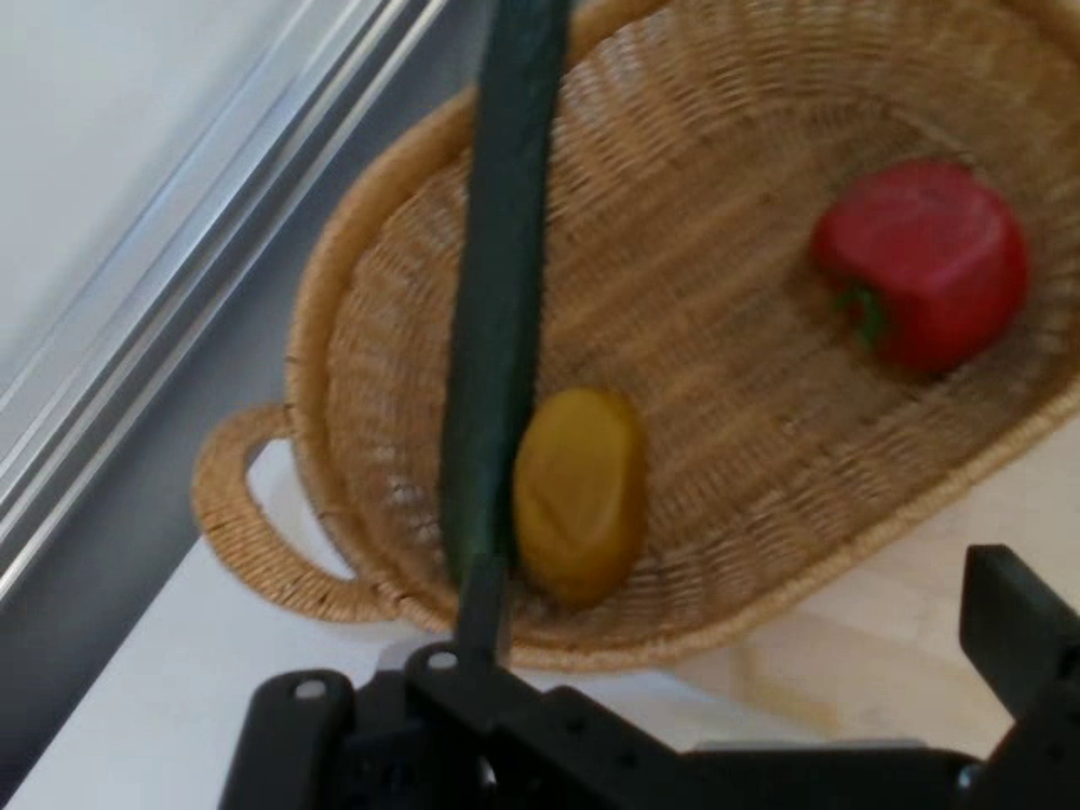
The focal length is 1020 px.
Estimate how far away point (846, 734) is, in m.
0.398
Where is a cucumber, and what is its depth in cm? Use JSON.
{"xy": [498, 287], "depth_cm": 43.2}
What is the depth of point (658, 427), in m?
0.460
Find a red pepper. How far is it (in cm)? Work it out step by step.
Pixel: (927, 260)
Edge pixels: (871, 175), (986, 348)
Span in the image = sqrt((986 - 871)^2 + (348 - 175)^2) = 208 px
Real span ≈ 8.0 cm
Distance from the camera = focal length * real span / span in the image = 1020 * 8.0 / 208 = 39.2 cm
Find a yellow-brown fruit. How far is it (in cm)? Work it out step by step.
Pixel: (577, 493)
Edge pixels: (581, 387), (581, 610)
Span in the image = 610 - 387 = 223 px
Real span ≈ 9.0 cm
Distance from the camera = focal length * real span / span in the image = 1020 * 9.0 / 223 = 41.2 cm
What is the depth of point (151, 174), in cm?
61.1
